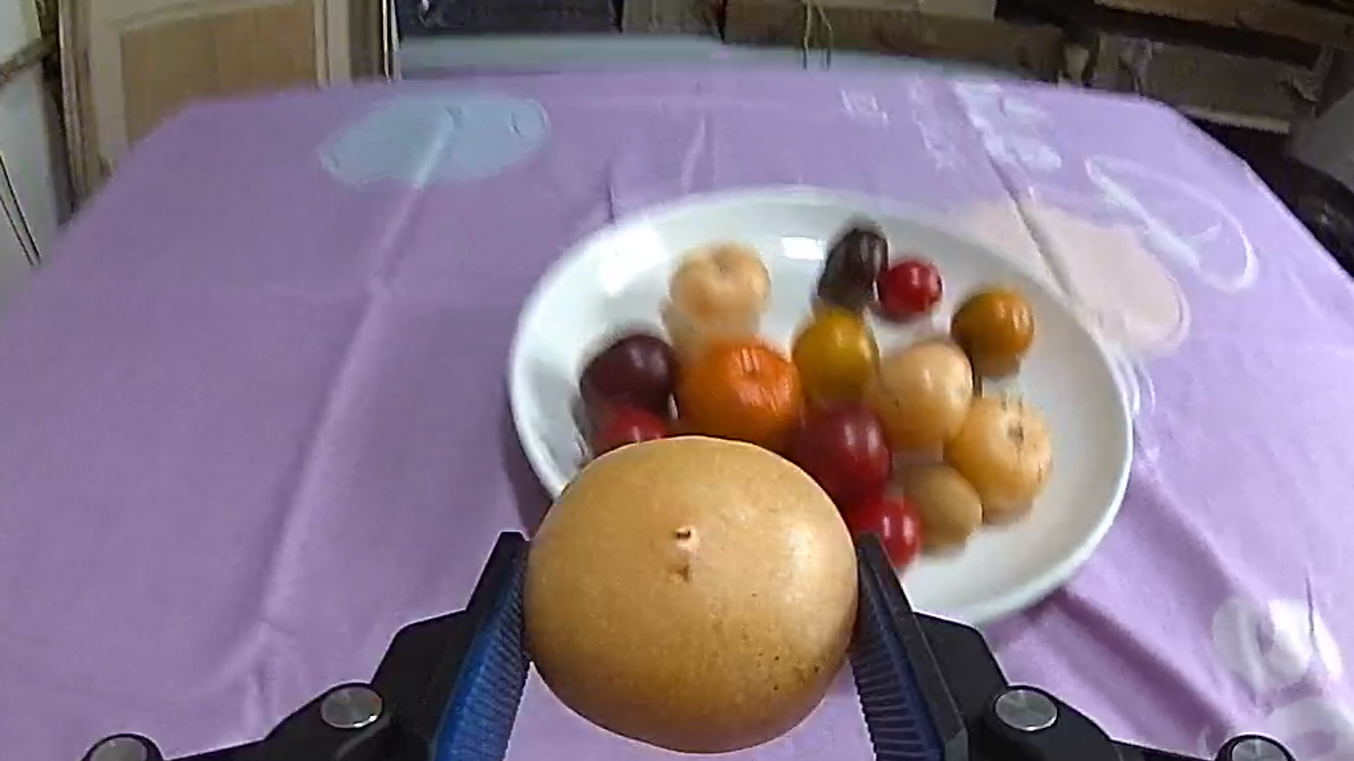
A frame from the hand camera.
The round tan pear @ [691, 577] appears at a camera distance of 8.9 cm.
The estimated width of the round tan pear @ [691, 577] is 4.1 cm.
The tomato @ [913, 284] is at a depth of 37.3 cm.
